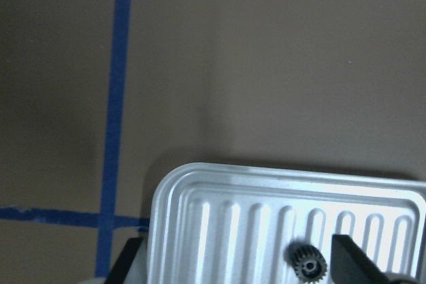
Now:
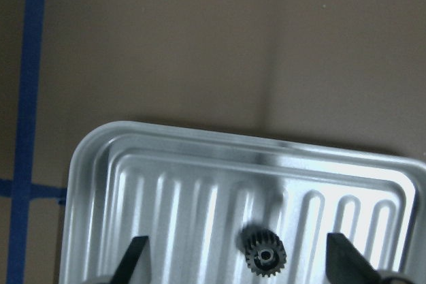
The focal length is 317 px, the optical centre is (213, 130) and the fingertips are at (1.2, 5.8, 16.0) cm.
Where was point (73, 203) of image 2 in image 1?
[153, 230]
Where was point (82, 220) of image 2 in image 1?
[158, 244]
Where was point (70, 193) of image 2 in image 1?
[151, 222]
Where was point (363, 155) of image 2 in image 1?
[383, 180]
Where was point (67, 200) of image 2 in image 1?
[150, 228]
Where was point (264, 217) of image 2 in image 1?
[306, 234]
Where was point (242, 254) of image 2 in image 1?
[290, 266]
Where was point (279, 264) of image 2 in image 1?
[321, 273]
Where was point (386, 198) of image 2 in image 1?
[405, 213]
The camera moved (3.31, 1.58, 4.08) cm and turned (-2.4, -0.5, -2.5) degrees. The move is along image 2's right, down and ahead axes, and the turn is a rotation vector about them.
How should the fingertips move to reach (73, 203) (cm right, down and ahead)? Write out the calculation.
Match in image 1: (153, 230)
Lens distortion: small
With the camera's turn undone = (153, 230) rotated by (2.4, 0.5, 2.5) degrees = (153, 213)
Shift in x = 153 - 73 = 80 px
Pixels from centre = 153 - 213 = -60 px
Depth = (focal length * move right - pixels from centre * move ahead) / shift = (317 * 3.31 - (-60) * 4.08) / 80 = (1049.27 - (-244.8)) / 80 = 1294.07 / 80 = 16.2 cm
Right of the camera = (x - centre x) * depth / focal length = (73 - 213) * 16.2 / 317 = -7.2 cm
Down from the camera = (y - centre y) * depth / focal length = (203 - 130) * 16.2 / 317 = 3.7 cm
From the fingertips = (right, down, depth) - fingertips = (-7.2, 3.7, 16.2) - (1.2, 5.8, 16.0) = (-8.4, -2.1, 0.2) cm
Would closing now pinch that exact spot? no
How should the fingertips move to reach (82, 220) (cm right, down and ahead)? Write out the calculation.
Match in image 1: (158, 244)
Lens distortion: small
With the camera's turn undone = (158, 244) rotated by (2.4, 0.5, 2.5) degrees = (157, 227)
Shift in x = 157 - 82 = 75 px
Pixels from centre = 157 - 213 = -56 px
Depth = (focal length * move right - pixels from centre * move ahead) / shift = (317 * 3.31 - (-56) * 4.08) / 75 = (1049.27 - (-228.48)) / 75 = 1277.75 / 75 = 17.0 cm
Right of the camera = (x - centre x) * depth / focal length = (82 - 213) * 17.0 / 317 = -7.0 cm
Down from the camera = (y - centre y) * depth / focal length = (220 - 130) * 17.0 / 317 = 4.8 cm
From the fingertips = (right, down, depth) - fingertips = (-7.0, 4.8, 17.0) - (1.2, 5.8, 16.0) = (-8.2, -1.0, 1.0) cm
Would closing now pinch that exact spot? no
